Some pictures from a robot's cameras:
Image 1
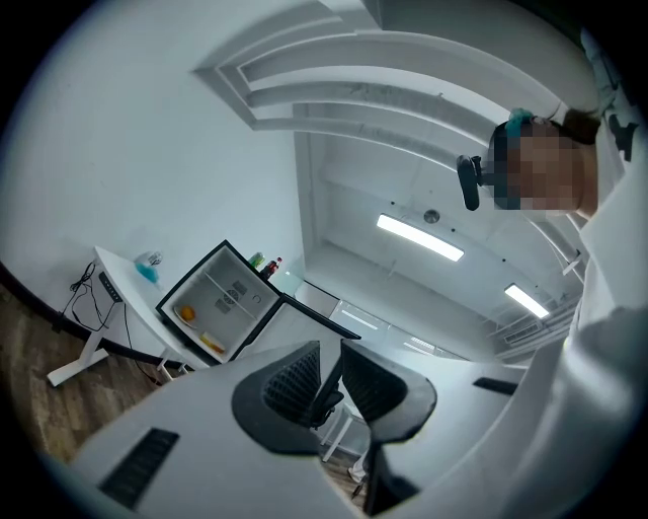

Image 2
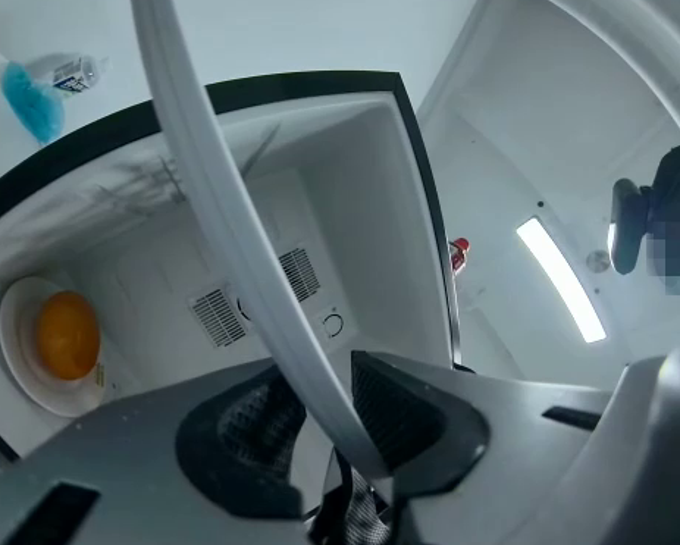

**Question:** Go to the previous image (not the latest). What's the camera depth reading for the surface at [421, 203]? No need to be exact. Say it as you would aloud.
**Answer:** one hundred eighty-four centimetres

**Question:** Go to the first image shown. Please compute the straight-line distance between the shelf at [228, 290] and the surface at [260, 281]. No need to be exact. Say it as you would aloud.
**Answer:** twenty-six centimetres

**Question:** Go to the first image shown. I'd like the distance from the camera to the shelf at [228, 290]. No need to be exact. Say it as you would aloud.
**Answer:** seventy-nine centimetres

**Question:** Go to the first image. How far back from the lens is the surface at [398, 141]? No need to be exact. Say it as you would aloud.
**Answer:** sixty-three centimetres

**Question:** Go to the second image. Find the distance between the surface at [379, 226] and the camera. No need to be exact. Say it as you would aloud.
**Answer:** twenty-six centimetres

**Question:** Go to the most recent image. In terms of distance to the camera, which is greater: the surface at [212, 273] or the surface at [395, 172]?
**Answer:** the surface at [212, 273]

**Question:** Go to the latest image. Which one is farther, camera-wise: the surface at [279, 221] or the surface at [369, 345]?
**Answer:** the surface at [369, 345]

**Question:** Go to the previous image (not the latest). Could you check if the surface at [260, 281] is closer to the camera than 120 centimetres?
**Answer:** yes

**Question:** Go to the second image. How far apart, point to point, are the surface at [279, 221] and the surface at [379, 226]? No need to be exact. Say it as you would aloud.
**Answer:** sixteen centimetres

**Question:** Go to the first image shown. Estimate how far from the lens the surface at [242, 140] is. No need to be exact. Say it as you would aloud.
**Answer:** ninety-six centimetres

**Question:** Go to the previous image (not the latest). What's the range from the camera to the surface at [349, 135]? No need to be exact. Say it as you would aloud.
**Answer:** seventy-three centimetres

